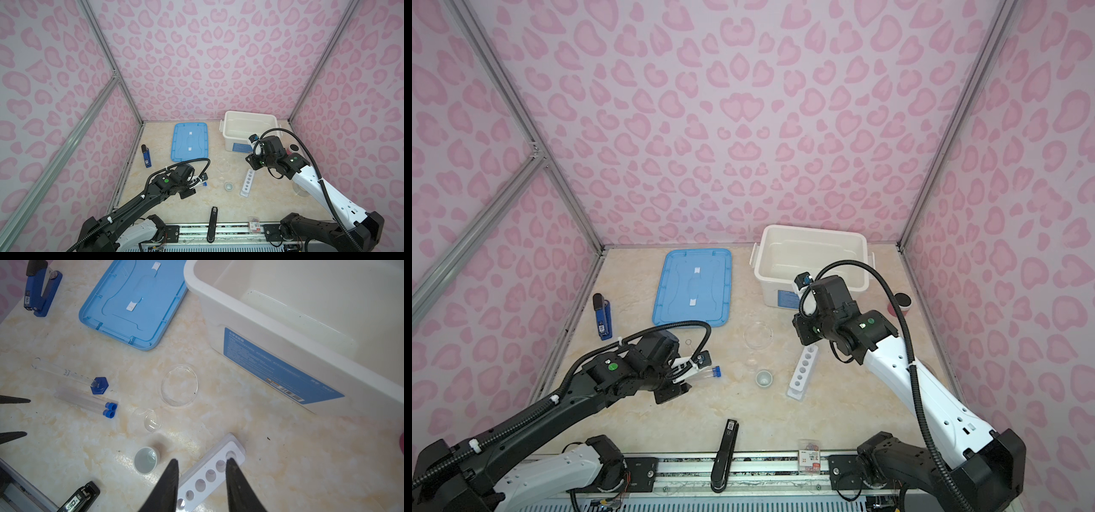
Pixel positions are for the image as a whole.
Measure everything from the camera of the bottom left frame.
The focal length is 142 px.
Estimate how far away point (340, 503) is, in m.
0.246
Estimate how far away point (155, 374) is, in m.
0.335
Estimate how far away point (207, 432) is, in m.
0.293
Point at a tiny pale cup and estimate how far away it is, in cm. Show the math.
Position in the image: (146, 459)
Opposite edges: (136, 454), (156, 465)
Span in pixels = sqrt((156 - 136)^2 + (465 - 454)^2) = 23 px
Real span: about 4.4 cm
Distance from the camera = focal length * real span / span in pixels = 142 * 4.4 / 23 = 27.2 cm
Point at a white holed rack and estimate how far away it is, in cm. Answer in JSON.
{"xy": [210, 475], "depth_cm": 23.2}
